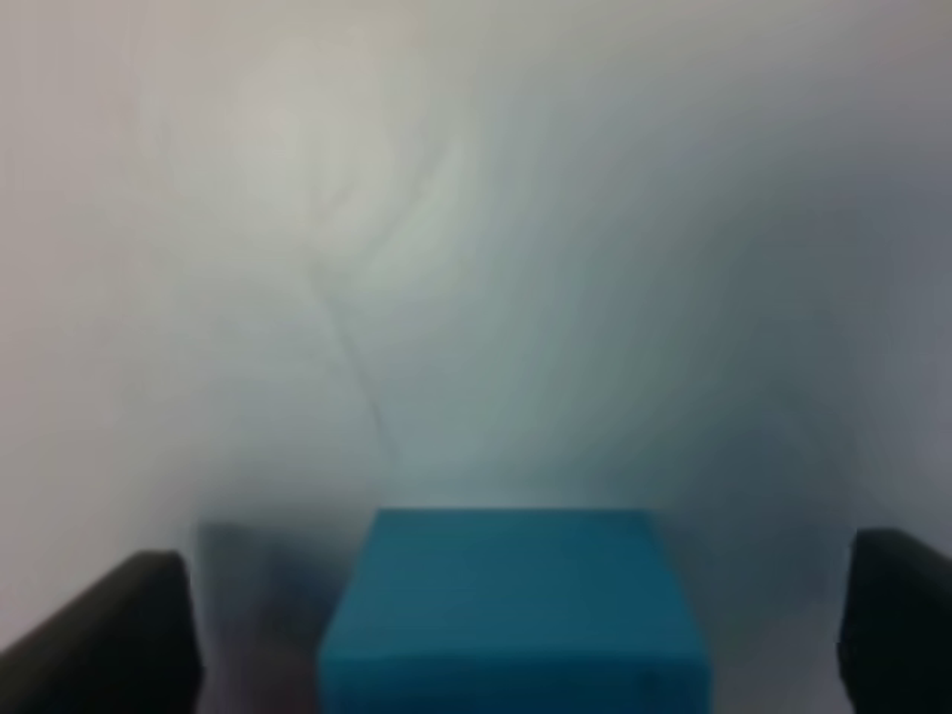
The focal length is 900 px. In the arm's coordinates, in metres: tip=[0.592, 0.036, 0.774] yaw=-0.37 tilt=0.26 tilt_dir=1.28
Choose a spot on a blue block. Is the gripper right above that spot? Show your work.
Blue block: at (513, 609)
Where the gripper would land: (497, 583)
Offset right in the image ≈ 0.002 m
Offset up in the image ≈ 0.004 m
Image right, in the arm's axes = (cos(yaw), sin(yaw)) = (cos(-0.37), sin(-0.37)) = (0.932, -0.362)
Image up, in the arm's axes = (-sin(yaw), cos(yaw)) = (0.362, 0.932)
Move = offset right × image right + offset up × image up = 0.002 × (0.932, -0.362) + 0.004 × (0.362, 0.932) = (0.003, 0.003) m
Target = tip + move = (0.592, 0.036) + (0.003, 0.003) = (0.595, 0.039) m
Distance to move = √(0.003² + 0.003²) = 0.004 m
Lined up (within 0.02 m)? 0.004 < 0.02, so yes
